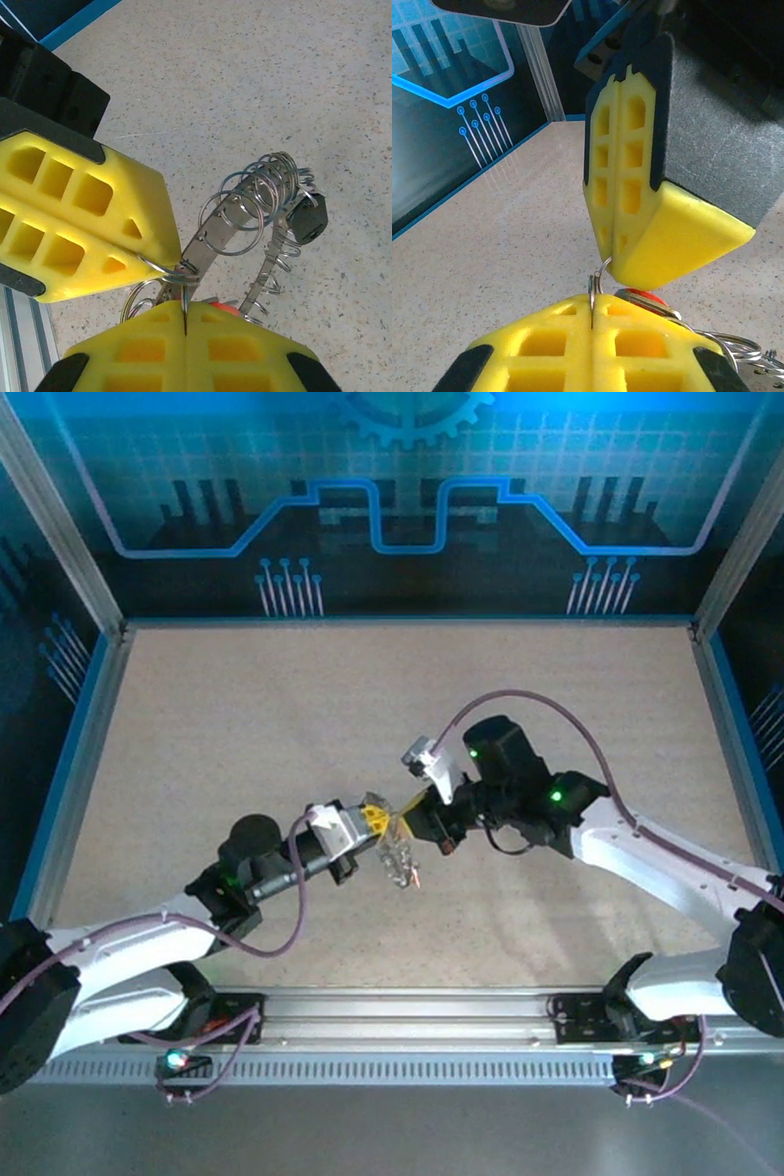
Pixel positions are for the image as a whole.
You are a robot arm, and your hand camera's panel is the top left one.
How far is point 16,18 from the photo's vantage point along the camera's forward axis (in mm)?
534

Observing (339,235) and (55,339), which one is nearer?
(339,235)

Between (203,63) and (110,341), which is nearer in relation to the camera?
(110,341)

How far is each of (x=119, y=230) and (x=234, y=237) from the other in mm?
206

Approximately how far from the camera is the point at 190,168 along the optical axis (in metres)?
0.34

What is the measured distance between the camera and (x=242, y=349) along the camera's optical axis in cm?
7.1

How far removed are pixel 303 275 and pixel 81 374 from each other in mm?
231

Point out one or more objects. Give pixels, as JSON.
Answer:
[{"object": "keyring", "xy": [206, 241]}, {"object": "key", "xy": [225, 308]}]

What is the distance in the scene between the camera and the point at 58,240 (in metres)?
0.09

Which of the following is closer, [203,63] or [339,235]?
[339,235]

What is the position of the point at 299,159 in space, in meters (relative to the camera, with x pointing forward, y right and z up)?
(0.301, 0.095, 0.034)

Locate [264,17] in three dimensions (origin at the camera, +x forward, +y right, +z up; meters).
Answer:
(0.395, 0.083, 0.219)

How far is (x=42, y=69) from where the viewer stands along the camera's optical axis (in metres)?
0.13

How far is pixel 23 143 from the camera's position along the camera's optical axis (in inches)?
3.67

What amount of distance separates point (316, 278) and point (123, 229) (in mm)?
206

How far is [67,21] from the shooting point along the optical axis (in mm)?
563

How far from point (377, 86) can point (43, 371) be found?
41.4 centimetres

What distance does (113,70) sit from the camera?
449 mm
